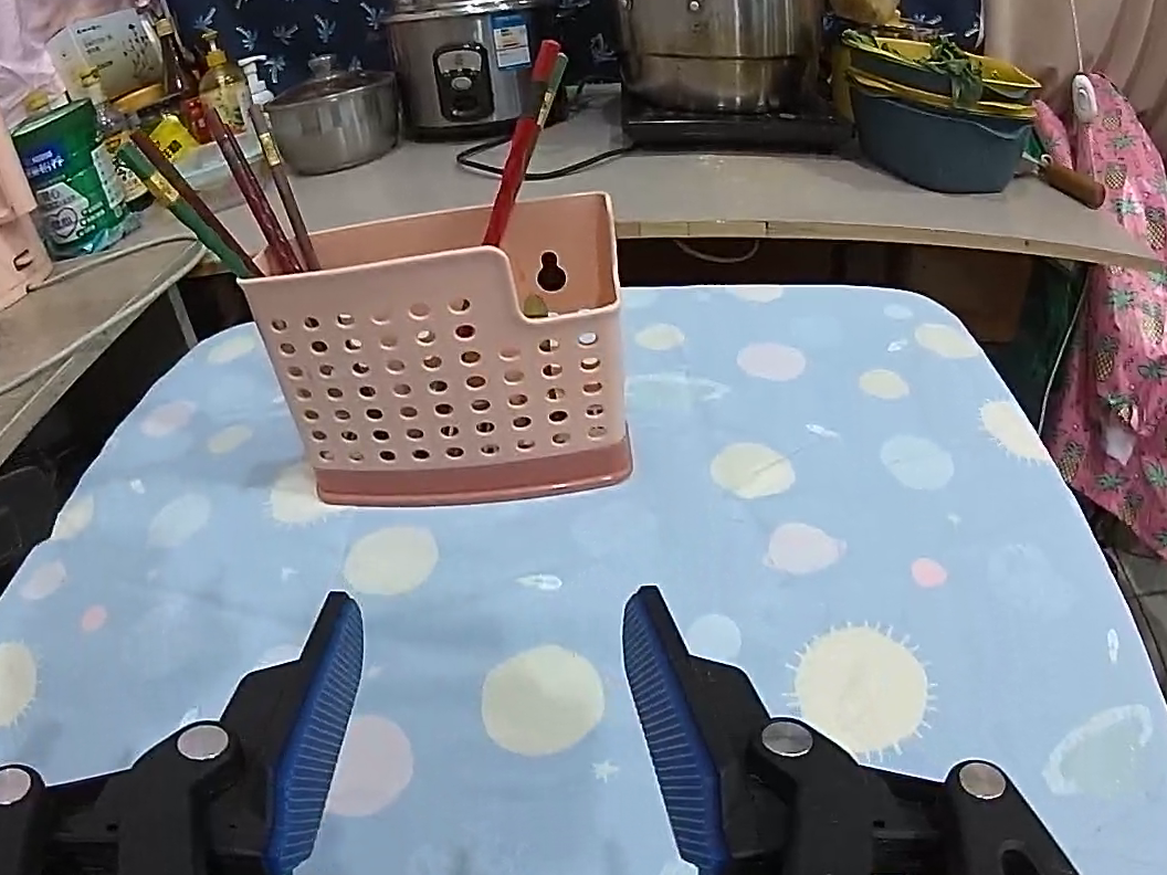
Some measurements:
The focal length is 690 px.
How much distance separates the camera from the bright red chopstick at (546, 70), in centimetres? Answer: 28.3 cm
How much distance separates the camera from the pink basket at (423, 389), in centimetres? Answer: 34.3 cm
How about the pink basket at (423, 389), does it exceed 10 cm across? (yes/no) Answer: Yes
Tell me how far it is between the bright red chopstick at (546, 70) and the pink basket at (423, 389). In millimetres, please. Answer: 168 mm
